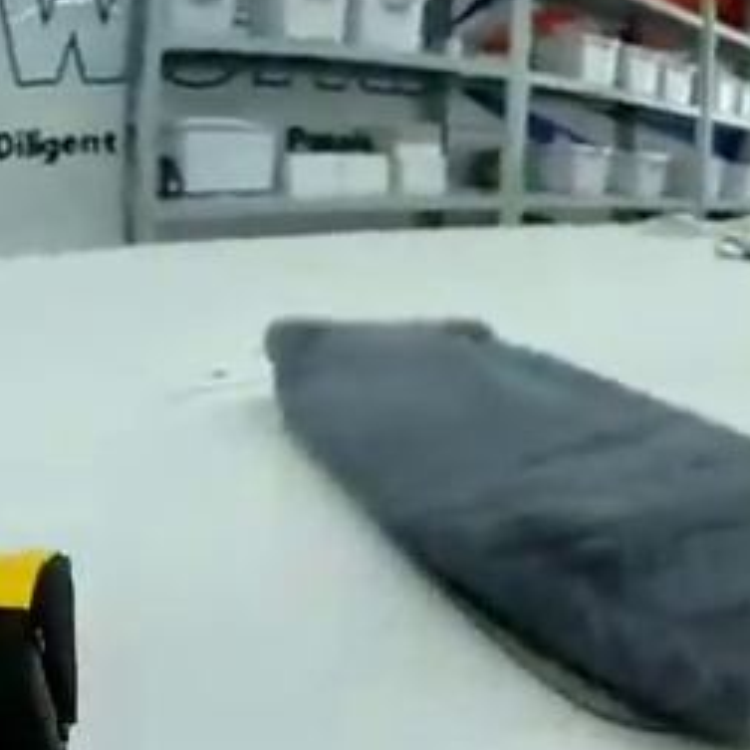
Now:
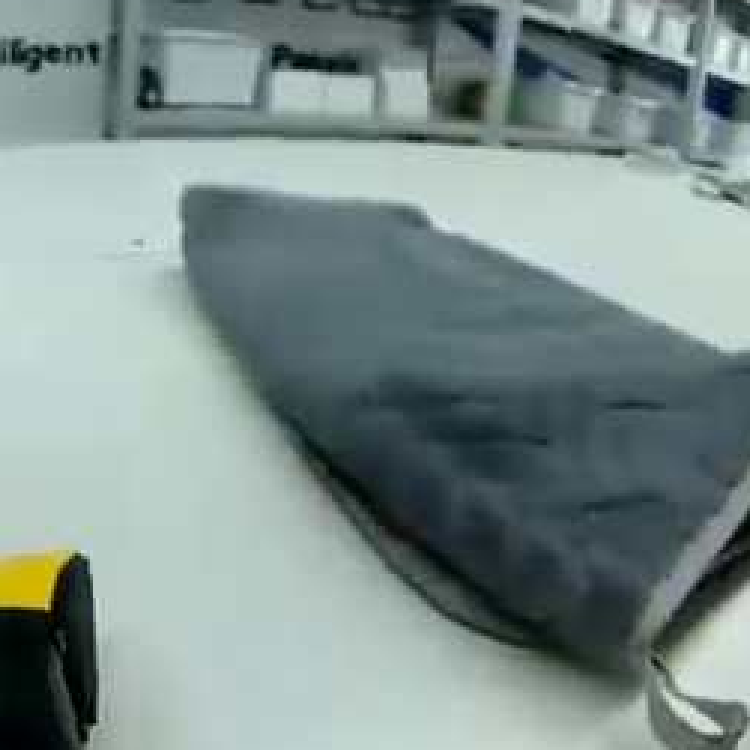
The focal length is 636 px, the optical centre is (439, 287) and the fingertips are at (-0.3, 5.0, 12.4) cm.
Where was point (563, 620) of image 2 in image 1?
[693, 709]
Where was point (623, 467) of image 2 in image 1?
[721, 580]
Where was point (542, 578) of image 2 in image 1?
[674, 679]
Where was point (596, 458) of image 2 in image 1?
[698, 575]
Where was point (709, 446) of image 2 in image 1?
out of view
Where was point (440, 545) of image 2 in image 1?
[588, 662]
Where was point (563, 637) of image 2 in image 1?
[695, 722]
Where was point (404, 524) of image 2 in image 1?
[554, 646]
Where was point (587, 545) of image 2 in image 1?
[706, 649]
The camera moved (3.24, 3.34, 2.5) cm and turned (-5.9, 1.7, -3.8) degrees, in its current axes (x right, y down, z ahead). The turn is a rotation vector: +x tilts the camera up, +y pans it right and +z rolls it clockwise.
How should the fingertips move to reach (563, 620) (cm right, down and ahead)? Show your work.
Same point in image 1: (693, 709)
Lens distortion: too large to triangulate
Estimated depth ≈ 13.1 cm
Right of the camera ≈ 2.9 cm
Down from the camera ≈ 7.7 cm
From the fingertips = (right, down, depth) - fingertips = (2.9, 7.7, 13.1) - (-0.3, 5.0, 12.4) = (3.2, 2.7, 0.7) cm
Is that point where the fingertips would close? no
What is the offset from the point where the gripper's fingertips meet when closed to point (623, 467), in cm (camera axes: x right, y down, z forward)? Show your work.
Same point in image 1: (721, 580)
Lens distortion: too large to triangulate
Estimated depth ≈ 17.2 cm
Right of the camera ≈ 5.3 cm
Down from the camera ≈ 5.2 cm
From the fingertips = (right, down, depth) - fingertips = (5.3, 5.2, 17.2) - (-0.3, 5.0, 12.4) = (5.6, 0.2, 4.8) cm
Is that point where the fingertips would close? no
